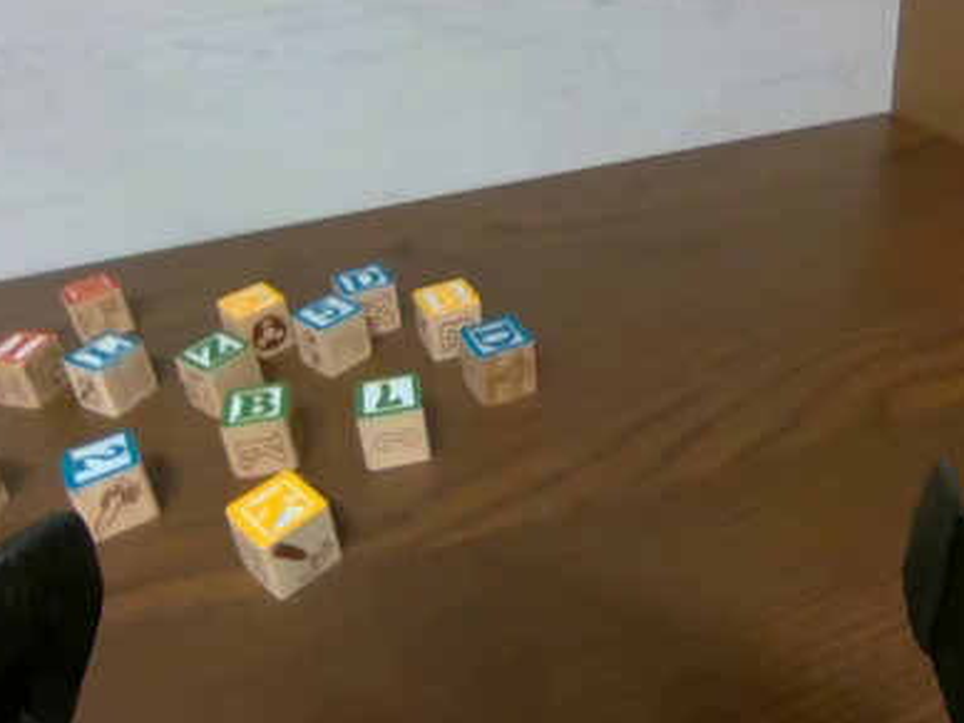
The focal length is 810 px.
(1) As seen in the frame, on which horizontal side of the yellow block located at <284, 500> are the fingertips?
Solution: right
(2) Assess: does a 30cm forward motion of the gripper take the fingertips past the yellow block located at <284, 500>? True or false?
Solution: true
